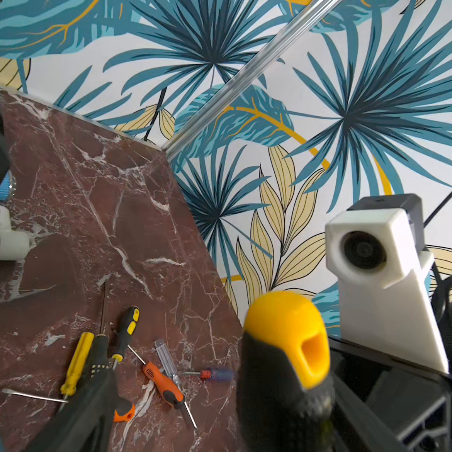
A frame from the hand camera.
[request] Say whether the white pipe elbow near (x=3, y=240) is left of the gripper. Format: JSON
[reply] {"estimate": true}
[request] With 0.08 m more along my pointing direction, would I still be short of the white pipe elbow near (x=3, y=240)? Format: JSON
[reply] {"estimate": true}
